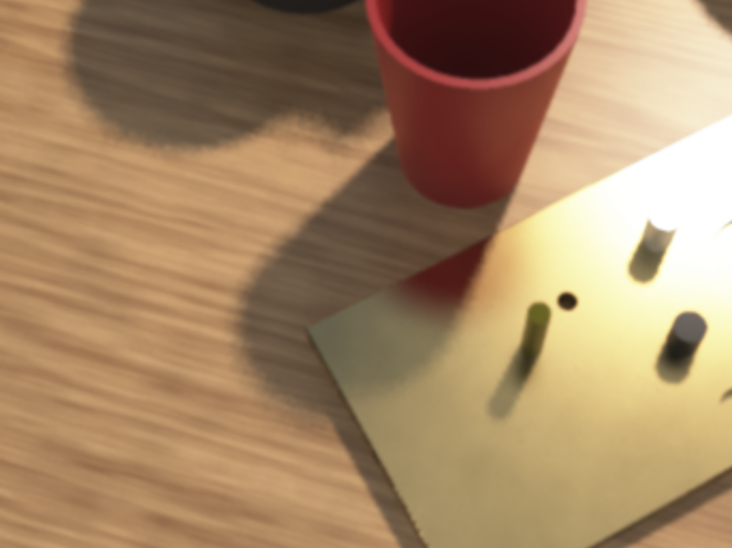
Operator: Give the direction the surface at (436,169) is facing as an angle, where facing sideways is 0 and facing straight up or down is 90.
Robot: 6 degrees
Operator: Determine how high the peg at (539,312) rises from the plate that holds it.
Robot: 29 mm
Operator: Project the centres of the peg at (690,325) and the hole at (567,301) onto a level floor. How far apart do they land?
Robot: 42 mm
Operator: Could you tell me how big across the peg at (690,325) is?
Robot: 12 mm
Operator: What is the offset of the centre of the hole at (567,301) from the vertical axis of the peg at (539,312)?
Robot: 22 mm
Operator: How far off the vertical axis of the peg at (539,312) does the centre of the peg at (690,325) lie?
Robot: 52 mm
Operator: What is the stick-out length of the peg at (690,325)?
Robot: 13 mm
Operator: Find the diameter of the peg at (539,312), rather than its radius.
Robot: 8 mm
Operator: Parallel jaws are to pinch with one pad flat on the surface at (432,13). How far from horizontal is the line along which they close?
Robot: 6 degrees
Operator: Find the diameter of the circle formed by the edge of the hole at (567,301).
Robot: 8 mm
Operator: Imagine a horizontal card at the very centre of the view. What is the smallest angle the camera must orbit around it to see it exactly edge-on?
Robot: 65 degrees
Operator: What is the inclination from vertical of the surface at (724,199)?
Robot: 90 degrees
